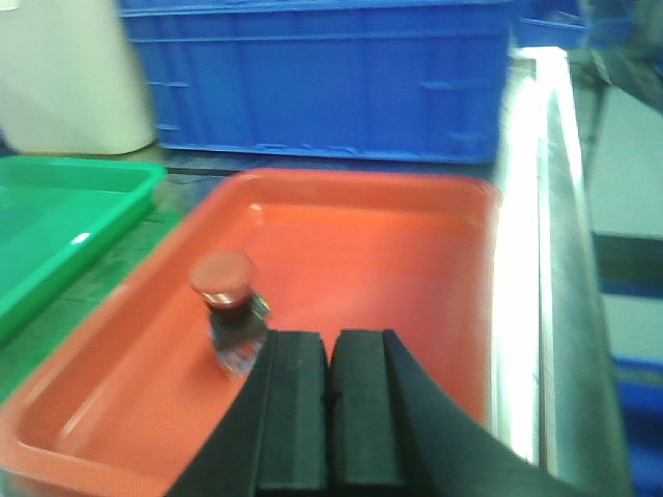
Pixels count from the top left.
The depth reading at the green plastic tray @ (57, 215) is 53.4 cm.
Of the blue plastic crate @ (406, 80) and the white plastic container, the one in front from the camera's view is the blue plastic crate.
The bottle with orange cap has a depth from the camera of 30.4 cm.
